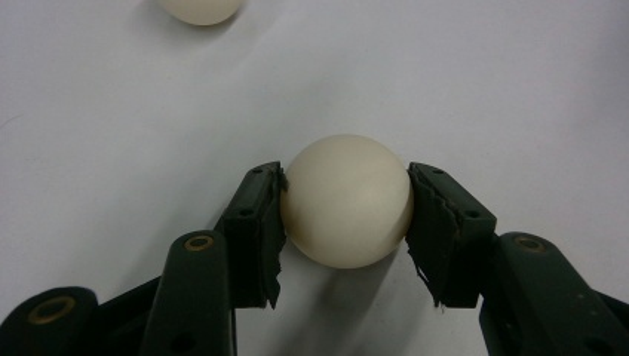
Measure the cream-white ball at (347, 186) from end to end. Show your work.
Actual size ≈ 3.3 cm
Opposite edges: (347, 135), (347, 267)
Size in the image = 267 - 135 = 132 px
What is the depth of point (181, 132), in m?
0.127
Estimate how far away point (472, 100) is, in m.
0.134
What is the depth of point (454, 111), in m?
0.133
